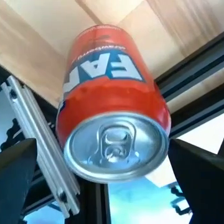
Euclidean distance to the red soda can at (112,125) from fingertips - 14 millimetres
